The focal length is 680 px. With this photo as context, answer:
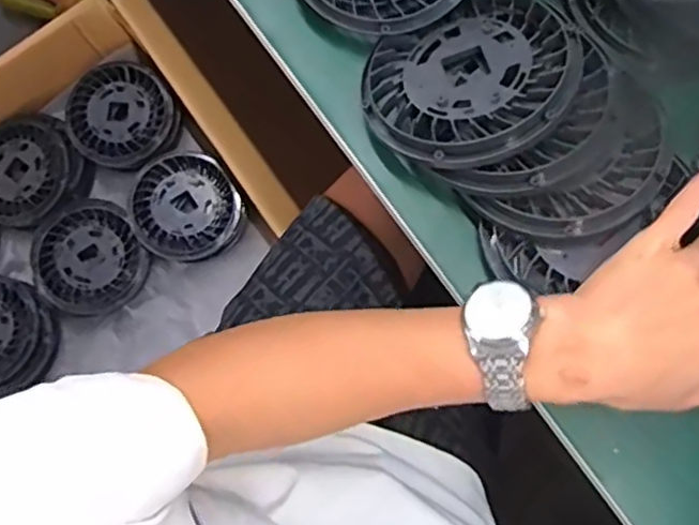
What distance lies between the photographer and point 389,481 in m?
0.493

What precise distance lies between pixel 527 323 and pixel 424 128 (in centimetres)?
13.5

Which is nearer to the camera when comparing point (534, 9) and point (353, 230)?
point (534, 9)

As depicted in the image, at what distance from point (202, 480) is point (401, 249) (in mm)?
236

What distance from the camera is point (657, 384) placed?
1.134ft

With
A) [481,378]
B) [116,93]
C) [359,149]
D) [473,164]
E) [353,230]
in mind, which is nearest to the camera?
[481,378]

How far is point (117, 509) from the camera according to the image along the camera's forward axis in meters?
0.345

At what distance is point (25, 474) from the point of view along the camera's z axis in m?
0.351

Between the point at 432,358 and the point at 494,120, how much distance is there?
0.462 feet

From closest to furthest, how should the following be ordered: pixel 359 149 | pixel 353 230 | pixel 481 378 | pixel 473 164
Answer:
pixel 481 378 → pixel 473 164 → pixel 359 149 → pixel 353 230

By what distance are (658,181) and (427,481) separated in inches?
10.99

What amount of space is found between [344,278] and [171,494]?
248mm

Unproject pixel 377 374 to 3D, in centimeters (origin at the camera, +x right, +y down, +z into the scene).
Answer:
(1.5, 6.0, 37.5)

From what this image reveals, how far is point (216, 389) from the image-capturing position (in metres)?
0.377

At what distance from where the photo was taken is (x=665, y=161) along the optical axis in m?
0.394

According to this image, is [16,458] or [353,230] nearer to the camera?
[16,458]

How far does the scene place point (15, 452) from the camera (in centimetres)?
35.5

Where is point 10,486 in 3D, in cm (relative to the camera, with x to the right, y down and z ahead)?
(-16.6, 10.9, 34.7)

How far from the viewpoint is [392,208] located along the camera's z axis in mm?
446

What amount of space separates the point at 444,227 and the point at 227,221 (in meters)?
0.478

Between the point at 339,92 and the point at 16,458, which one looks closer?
the point at 16,458

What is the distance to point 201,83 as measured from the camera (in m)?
0.936

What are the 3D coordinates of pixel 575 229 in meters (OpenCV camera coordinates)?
(0.130, -0.019, 0.391)
